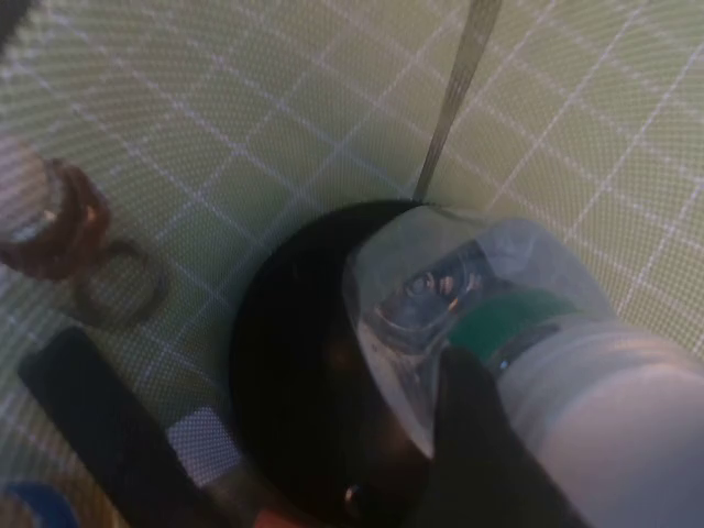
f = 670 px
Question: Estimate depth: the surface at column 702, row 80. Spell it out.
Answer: Forty-six centimetres

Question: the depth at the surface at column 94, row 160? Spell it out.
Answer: Forty-two centimetres

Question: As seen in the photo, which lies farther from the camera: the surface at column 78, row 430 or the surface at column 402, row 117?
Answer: The surface at column 402, row 117

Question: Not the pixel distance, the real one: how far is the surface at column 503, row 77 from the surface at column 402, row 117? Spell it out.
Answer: Eight centimetres

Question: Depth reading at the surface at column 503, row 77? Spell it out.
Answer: Forty-six centimetres

